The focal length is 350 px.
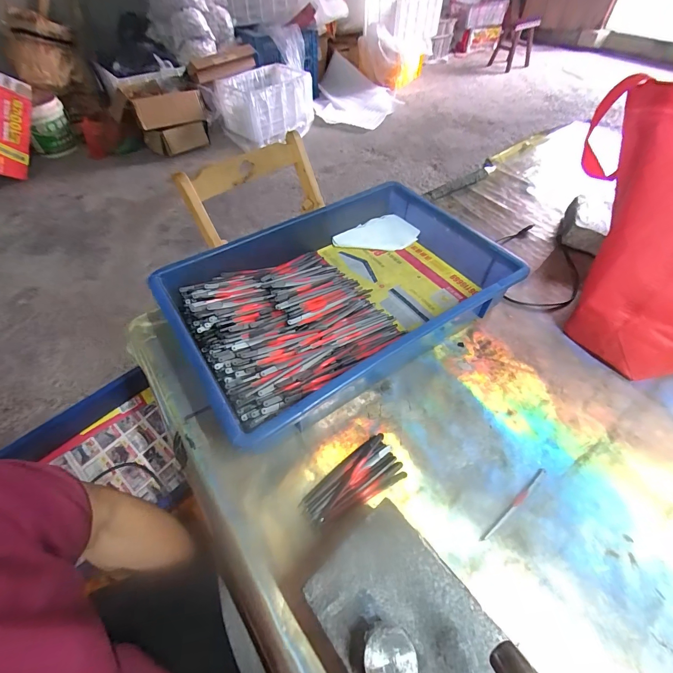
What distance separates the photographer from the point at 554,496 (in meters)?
0.351

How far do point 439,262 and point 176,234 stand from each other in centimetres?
138.3

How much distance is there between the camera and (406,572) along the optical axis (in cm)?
26.5

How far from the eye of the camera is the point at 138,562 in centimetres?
42.3

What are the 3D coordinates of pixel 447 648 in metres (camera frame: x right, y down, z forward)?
(0.077, 0.217, 0.239)

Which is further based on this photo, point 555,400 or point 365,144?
point 365,144

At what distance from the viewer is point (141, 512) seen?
0.423 metres

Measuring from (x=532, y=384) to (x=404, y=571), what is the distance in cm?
28.1

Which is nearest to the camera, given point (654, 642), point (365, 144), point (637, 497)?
point (654, 642)

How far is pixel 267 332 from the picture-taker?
42.9cm

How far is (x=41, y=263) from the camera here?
1546 mm

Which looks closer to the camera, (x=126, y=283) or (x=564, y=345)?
(x=564, y=345)

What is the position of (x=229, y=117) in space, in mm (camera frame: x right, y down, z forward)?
(-679, -1381, 2179)

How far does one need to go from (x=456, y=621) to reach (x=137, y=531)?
0.367m

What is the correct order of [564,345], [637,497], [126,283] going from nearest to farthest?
[637,497], [564,345], [126,283]

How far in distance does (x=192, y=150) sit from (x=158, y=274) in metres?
1.932

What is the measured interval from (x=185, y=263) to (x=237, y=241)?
0.077m

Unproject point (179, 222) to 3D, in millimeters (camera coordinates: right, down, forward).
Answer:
(-774, -560, 1695)

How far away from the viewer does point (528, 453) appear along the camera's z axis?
38.1 centimetres

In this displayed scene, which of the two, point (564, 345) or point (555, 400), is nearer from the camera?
point (555, 400)

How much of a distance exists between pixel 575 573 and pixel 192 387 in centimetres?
44.0

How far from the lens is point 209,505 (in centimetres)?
36.2

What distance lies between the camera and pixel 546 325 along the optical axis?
49.6cm
